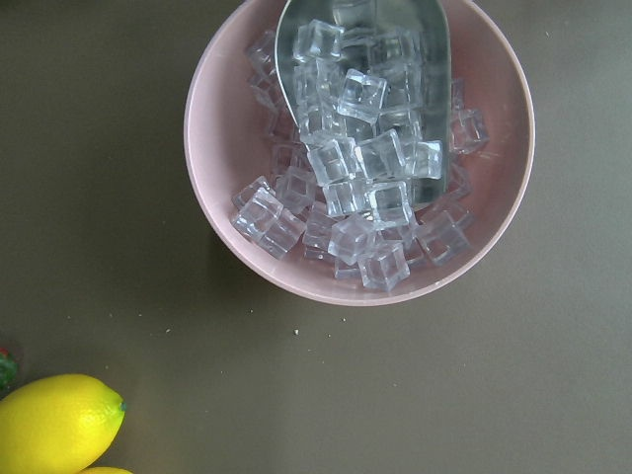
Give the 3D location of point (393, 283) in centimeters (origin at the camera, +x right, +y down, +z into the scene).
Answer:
(4.6, 2.9, 27.3)

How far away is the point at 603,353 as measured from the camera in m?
0.349

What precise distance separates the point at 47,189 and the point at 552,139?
39.9cm

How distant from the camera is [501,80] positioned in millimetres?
275

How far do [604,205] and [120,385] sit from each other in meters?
0.400

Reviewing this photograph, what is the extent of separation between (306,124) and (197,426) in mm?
241

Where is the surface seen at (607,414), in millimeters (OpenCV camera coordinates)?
(221, 136, 346)

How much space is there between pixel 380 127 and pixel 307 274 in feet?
0.336

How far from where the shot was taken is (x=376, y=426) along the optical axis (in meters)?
0.348

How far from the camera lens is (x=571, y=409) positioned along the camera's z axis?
1.137ft

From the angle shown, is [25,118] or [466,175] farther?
[25,118]

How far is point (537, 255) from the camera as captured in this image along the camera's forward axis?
35.3 centimetres

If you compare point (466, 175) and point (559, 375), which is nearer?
point (466, 175)

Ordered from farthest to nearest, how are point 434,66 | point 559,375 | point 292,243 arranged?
point 559,375 > point 292,243 > point 434,66

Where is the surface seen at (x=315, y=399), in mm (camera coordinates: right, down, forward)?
(-1, 126, 350)

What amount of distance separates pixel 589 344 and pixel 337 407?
19.9 centimetres

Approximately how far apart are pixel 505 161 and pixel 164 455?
1.061ft

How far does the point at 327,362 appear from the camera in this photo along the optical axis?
351 millimetres

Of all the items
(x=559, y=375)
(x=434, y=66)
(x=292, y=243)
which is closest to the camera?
(x=434, y=66)

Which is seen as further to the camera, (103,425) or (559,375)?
(559,375)

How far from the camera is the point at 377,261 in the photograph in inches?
10.71

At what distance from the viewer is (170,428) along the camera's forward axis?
1.148ft

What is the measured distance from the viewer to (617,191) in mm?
355
